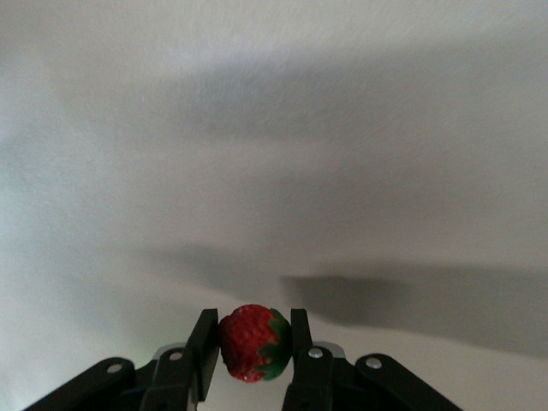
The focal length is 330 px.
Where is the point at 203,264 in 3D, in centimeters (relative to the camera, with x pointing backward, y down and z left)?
(-21.0, 3.6, 4.6)

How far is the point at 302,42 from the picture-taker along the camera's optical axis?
5.11 inches

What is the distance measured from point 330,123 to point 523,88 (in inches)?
2.59

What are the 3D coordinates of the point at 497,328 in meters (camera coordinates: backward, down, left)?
(-0.144, 0.053, -0.097)

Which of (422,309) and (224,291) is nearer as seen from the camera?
(422,309)

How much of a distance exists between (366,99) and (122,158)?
0.491 feet

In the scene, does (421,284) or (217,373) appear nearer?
(421,284)

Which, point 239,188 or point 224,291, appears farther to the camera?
point 224,291

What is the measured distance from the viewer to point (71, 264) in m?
0.283

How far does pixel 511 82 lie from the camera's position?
0.108 m

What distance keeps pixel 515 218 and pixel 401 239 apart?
0.140ft

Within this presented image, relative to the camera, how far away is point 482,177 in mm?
123

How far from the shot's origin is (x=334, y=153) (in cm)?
14.3

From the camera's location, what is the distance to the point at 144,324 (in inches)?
10.72

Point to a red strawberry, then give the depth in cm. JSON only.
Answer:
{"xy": [244, 343], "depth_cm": 13.1}

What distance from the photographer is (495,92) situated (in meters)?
0.111

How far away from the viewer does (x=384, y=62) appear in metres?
0.121

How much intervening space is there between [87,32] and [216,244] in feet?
0.440
